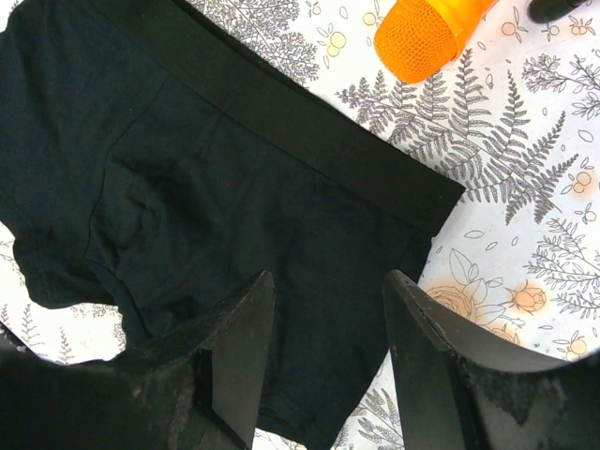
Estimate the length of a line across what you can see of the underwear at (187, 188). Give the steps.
True size: about 20.1 cm
Endpoints: (111, 304), (269, 66)
Size in pixels = sqrt((269 - 111)^2 + (304 - 66)^2) = 286 px
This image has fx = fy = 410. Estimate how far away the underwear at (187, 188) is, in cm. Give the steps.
Depth = focal length * true size / size in pixels = 410 * 20.1 / 286 = 28.8 cm
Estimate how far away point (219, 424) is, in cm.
8.0
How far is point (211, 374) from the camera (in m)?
0.074
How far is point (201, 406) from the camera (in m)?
0.069
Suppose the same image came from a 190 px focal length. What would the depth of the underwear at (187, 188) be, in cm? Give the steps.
Depth = focal length * true size / size in pixels = 190 * 20.1 / 286 = 13.4 cm
